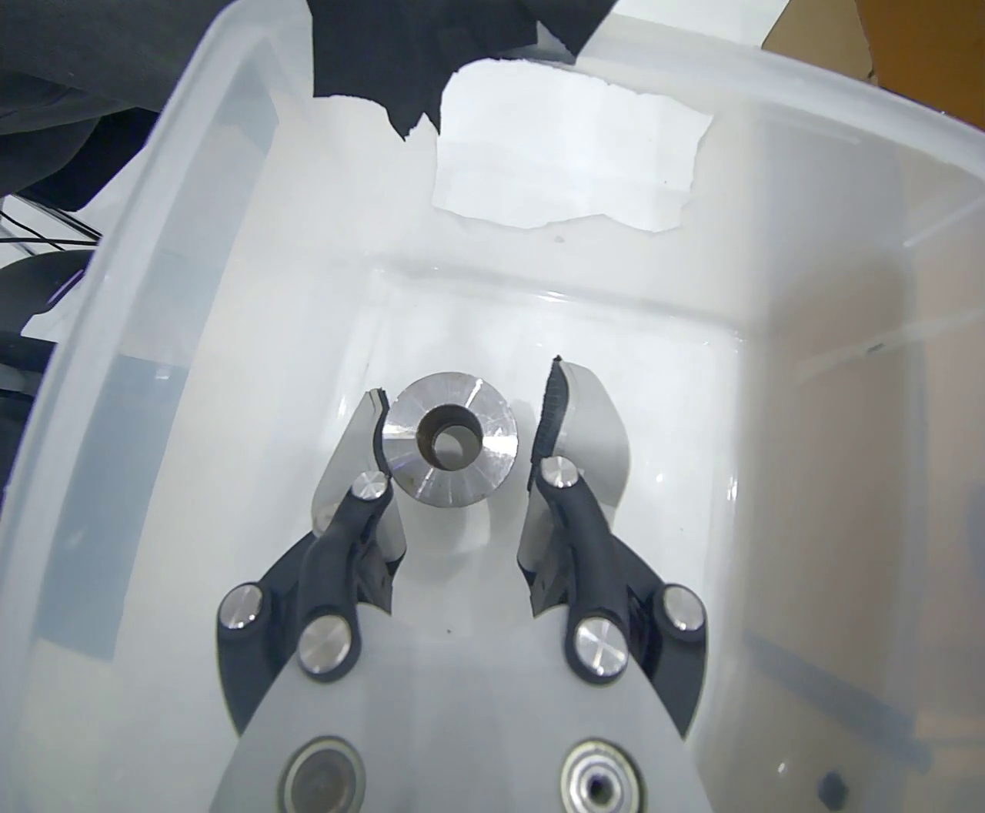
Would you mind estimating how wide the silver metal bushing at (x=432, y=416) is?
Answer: My estimate is 3.7 centimetres.
